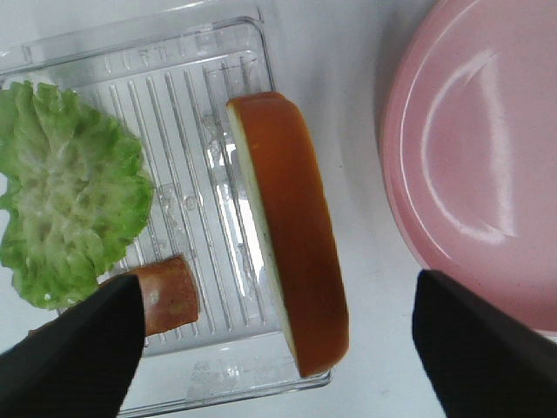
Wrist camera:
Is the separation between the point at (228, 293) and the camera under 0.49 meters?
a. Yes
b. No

a

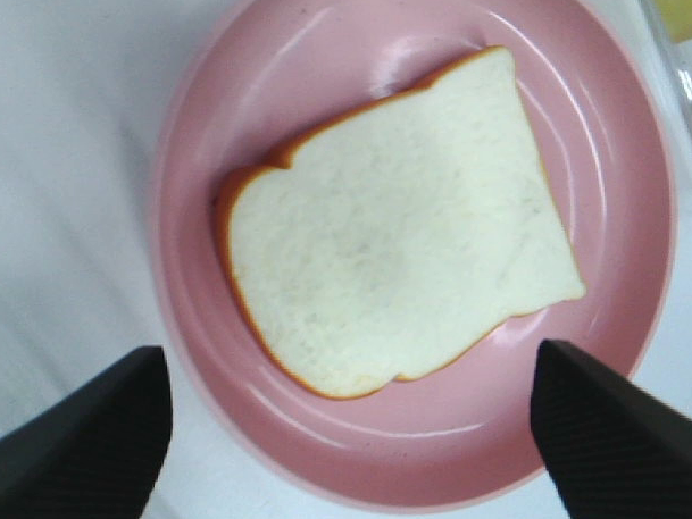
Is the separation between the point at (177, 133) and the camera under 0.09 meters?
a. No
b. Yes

a

